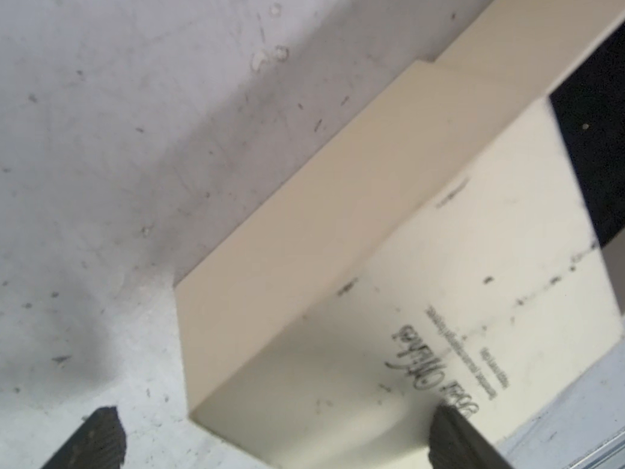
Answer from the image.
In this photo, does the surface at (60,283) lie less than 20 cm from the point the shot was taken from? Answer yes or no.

yes

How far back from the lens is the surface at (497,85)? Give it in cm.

7.6 cm

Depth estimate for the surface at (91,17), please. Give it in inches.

2.5 in

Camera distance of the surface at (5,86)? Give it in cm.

6.2 cm

